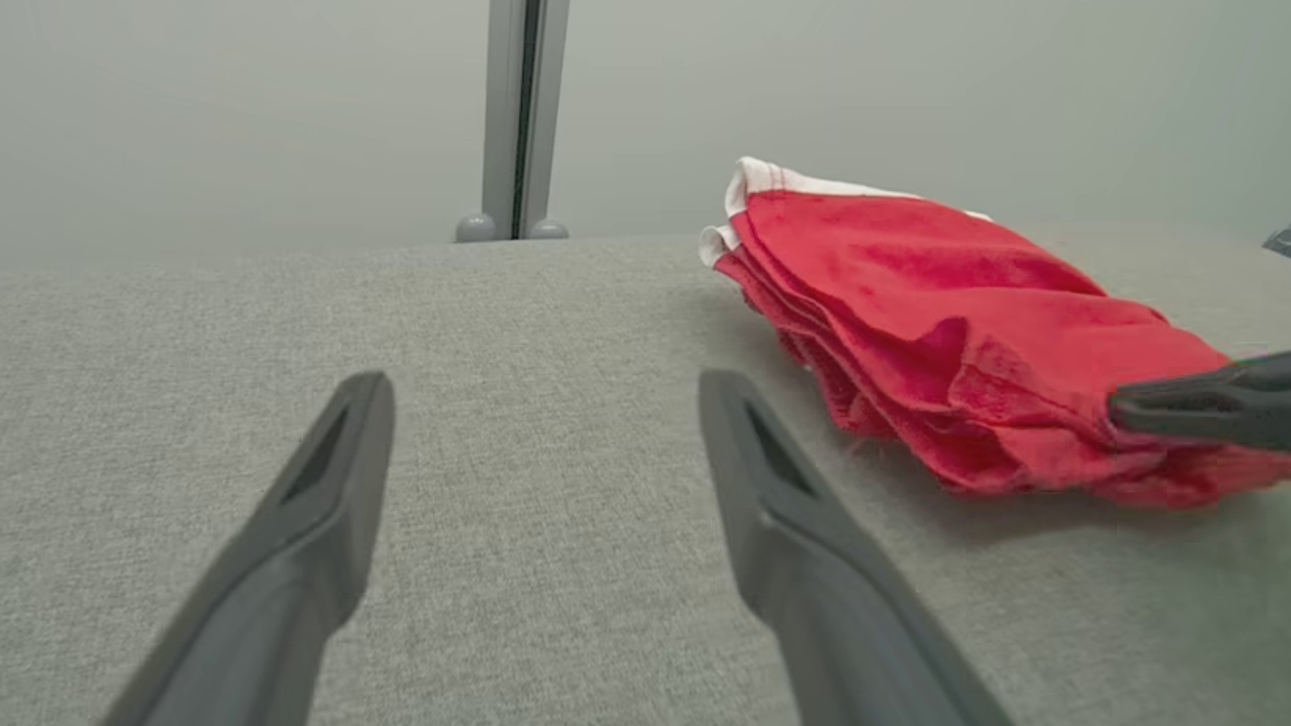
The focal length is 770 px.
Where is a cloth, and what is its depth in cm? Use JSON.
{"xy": [965, 345], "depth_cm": 23.3}
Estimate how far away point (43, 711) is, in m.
0.164
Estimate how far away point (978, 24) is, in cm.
74.1
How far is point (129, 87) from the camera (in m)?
0.589
